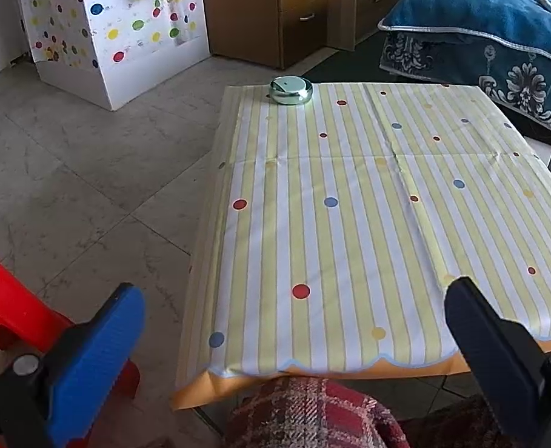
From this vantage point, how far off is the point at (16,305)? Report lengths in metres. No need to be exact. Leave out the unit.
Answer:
0.40
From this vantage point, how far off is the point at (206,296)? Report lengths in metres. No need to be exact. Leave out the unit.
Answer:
0.33
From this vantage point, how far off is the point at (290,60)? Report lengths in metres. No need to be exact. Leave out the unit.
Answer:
1.55
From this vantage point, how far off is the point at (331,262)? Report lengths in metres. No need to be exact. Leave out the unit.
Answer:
0.34
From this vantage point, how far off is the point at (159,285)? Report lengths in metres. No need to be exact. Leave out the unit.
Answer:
0.85
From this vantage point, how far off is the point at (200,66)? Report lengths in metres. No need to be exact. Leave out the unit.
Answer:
1.64
